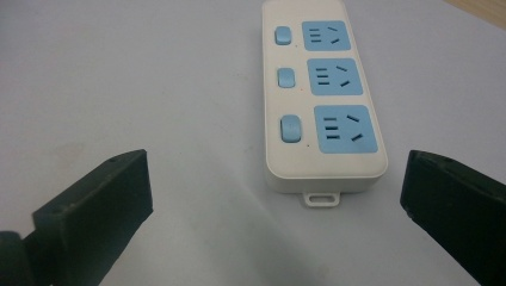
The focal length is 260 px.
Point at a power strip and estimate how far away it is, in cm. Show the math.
Position in the image: (322, 100)
Edge pixels: (264, 104), (372, 102)
Size in the image = √((372 − 264)² + (104 − 102)²) = 108 px
Real size ≈ 6.9 cm
Distance = focal length × real size ÷ size in the image = 260 × 6.9 ÷ 108 = 16.6 cm
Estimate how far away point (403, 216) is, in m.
0.159
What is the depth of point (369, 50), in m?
0.229
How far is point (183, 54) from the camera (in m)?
0.234
